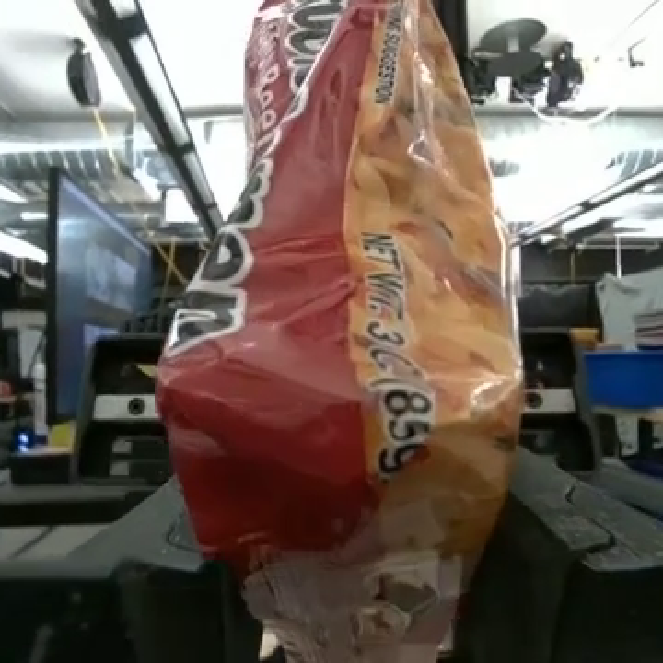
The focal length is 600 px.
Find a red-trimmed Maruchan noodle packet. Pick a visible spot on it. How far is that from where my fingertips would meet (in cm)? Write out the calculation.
Where the fingertips would meet: at (361, 441), depth ≈ 11.0 cm
Red-trimmed Maruchan noodle packet: at (328, 275), depth ≈ 7.0 cm
Ahead = object depth − fingertip depth = 7.0 − 11.0 = -4.0 cm
Right of the fingertips ≈ -0.7 cm
Down from the fingertips ≈ -2.6 cm
Distance = √(ahead² + right² + down²) = √((-4.0)² + (-0.7)² + (-2.6)²) = 4.8 cm
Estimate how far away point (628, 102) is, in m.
3.866
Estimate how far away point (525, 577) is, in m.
0.070
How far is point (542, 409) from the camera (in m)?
0.217
